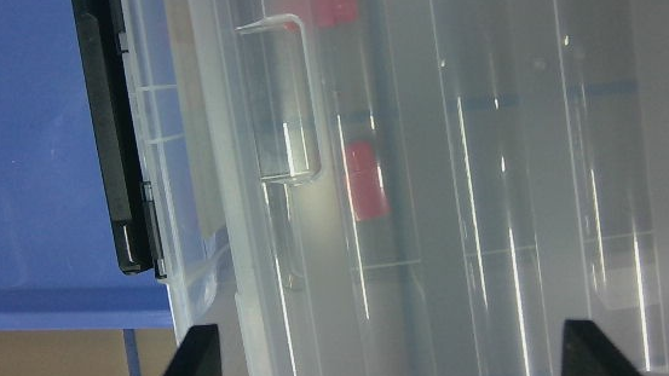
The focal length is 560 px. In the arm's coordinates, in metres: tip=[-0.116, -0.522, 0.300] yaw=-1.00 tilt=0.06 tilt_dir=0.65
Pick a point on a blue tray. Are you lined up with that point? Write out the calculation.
Blue tray: at (35, 266)
Spot straight below the gripper: (364, 182)
Offset right in the image: about -0.278 m
Offset up in the image: about -0.067 m
Image right, in the arm's axes = (cos(yaw), sin(yaw)) = (cos(-1.00), sin(-1.00)) = (0.540, -0.841)
Image up, in the arm's axes = (-sin(yaw), cos(yaw)) = (0.841, 0.540)
Move = offset right * image right + offset up * image up = -0.278 * (0.540, -0.841) + (-0.067) * (0.841, 0.540) = (-0.206, 0.198) m
New position = tip + move = (-0.116, -0.522) + (-0.206, 0.198) = (-0.322, -0.324) m
Distance to move = sqrt((-0.206)^2 + 0.198^2) = 0.286 m
Lined up (within 0.02 m)? 0.286 >= 0.02, so no
